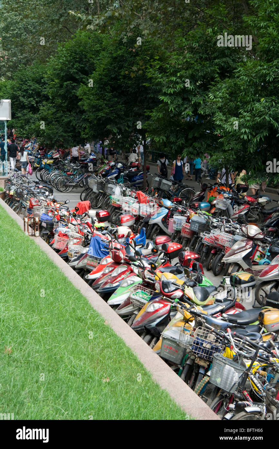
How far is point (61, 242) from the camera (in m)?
8.875
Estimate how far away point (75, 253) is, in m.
8.227
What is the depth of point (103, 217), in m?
10.914
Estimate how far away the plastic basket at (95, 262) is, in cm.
746.1
